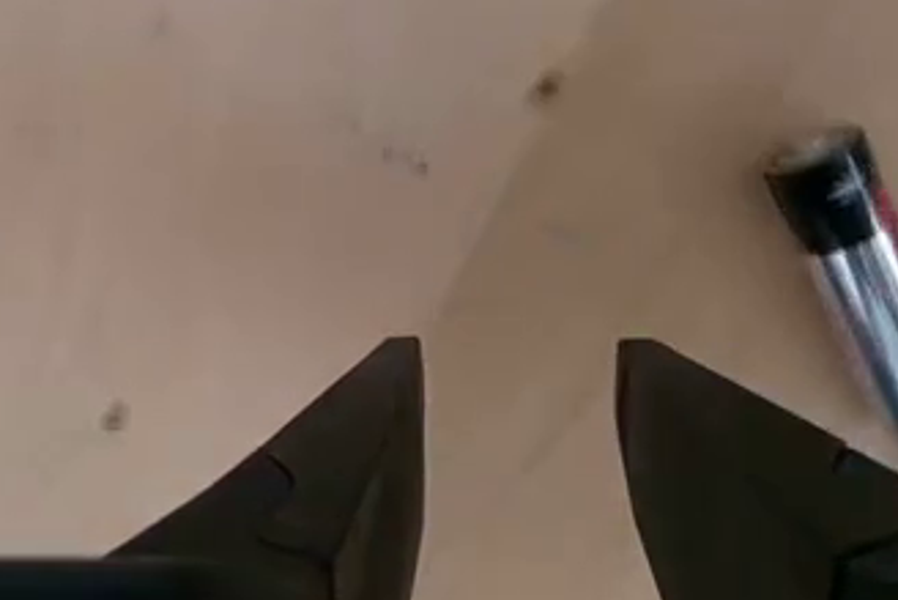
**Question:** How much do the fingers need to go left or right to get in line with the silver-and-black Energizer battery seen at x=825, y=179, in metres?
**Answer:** 0.042 metres to the right.

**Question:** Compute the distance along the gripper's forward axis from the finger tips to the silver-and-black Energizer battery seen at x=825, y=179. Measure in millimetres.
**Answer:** Roughly 18 millimetres.

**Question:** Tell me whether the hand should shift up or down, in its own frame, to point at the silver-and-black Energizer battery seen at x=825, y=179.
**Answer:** Up.

